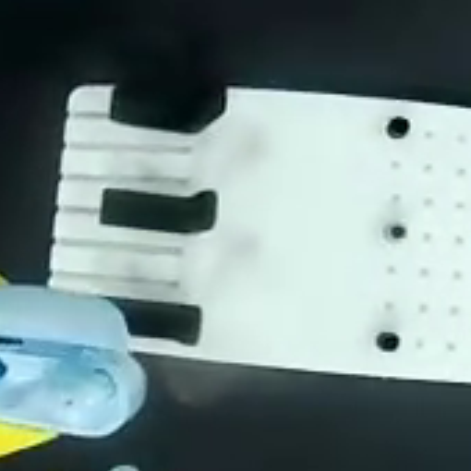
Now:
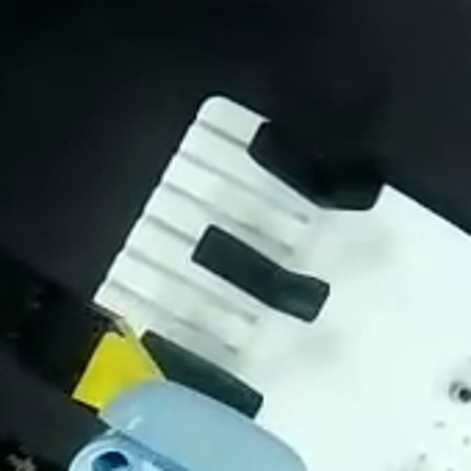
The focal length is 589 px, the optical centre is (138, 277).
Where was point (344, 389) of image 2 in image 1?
[284, 274]
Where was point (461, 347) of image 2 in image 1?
[377, 192]
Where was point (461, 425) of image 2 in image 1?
[412, 261]
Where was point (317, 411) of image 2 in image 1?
[268, 305]
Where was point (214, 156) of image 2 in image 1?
[98, 136]
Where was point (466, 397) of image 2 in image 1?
[403, 233]
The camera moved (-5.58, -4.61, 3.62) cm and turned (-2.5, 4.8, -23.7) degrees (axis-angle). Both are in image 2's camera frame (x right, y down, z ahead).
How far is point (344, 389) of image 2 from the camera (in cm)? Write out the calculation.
Match in image 1: (284, 274)
Lens distortion: too large to triangulate
Depth by eye ≈ 28.7 cm
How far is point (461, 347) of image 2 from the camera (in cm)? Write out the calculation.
Match in image 1: (377, 192)
Lens distortion: too large to triangulate
Depth by eye ≈ 28.1 cm
